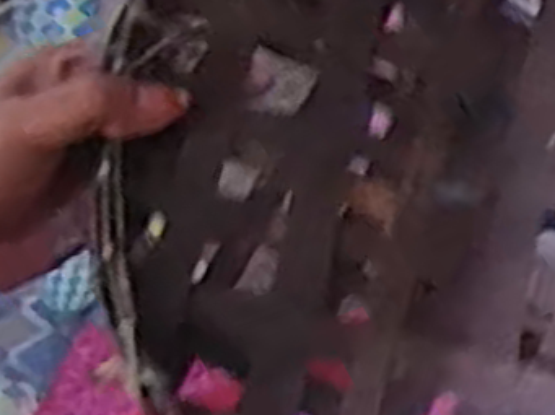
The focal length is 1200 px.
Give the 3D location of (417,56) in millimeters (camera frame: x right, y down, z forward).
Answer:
(48, -52, 409)

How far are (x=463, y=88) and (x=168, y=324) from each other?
4.95 inches

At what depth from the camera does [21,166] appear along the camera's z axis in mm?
397

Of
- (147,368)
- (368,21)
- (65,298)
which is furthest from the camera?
(65,298)

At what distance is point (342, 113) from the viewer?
408 mm

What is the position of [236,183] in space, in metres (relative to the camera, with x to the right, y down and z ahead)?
(-0.014, -0.008, 0.401)

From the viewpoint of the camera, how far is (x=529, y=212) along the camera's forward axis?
1.267 ft

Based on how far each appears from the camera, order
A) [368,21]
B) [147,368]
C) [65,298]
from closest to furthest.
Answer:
[147,368]
[368,21]
[65,298]

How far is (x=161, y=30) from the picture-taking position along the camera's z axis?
0.408 meters

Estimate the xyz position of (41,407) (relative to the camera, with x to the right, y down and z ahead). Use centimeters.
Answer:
(-19.4, 16.4, 100.8)

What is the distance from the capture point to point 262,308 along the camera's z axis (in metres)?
0.387

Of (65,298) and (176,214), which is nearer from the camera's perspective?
(176,214)

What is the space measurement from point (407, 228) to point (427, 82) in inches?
2.06

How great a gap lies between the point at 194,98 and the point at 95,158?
0.039 metres

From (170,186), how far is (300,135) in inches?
1.86

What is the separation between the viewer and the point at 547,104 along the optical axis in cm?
39.9

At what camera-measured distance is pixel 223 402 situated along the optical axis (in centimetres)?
37.5

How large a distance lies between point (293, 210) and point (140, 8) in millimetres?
88

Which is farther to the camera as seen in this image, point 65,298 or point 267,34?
point 65,298

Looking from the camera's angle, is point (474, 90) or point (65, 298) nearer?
point (474, 90)

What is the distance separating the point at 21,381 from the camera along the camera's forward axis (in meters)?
1.045

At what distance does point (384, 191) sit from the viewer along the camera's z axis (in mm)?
398
